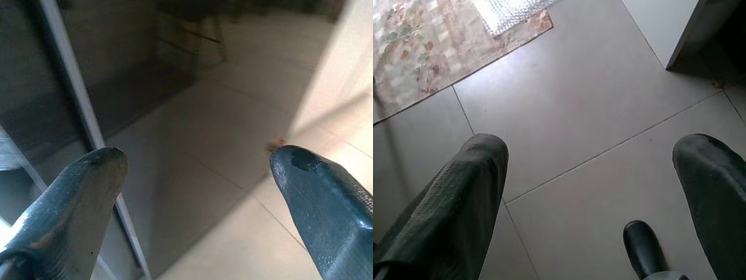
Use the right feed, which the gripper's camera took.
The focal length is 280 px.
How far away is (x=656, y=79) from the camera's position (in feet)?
2.182

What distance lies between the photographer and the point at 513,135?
0.716 metres

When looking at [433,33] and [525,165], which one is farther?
[433,33]

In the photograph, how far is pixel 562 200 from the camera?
67.4 cm

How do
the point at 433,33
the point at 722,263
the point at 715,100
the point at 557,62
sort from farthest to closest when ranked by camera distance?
the point at 433,33 → the point at 557,62 → the point at 715,100 → the point at 722,263

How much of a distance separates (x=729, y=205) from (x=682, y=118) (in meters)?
0.632

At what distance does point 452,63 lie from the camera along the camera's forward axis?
77.5cm

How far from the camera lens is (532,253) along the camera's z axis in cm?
67.3

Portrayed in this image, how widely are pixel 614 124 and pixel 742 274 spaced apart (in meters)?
0.617

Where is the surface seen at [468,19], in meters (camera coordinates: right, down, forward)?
(-0.253, -0.334, 0.779)

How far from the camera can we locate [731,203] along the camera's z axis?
6.6cm

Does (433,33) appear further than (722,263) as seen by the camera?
Yes

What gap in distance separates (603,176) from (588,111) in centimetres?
16.1

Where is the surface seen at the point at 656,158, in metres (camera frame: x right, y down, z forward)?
(0.226, 0.043, 0.645)

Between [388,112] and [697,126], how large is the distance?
81.5cm

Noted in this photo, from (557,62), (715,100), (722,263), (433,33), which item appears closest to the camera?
(722,263)

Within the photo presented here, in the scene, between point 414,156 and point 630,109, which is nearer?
point 630,109

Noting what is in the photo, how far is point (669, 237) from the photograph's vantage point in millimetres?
616

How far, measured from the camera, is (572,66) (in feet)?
2.312

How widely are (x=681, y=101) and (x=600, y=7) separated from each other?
0.314 metres

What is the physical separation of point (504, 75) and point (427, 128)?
254 mm

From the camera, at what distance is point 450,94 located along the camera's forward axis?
765 mm

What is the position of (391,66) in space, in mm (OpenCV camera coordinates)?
(-479, -210, 816)
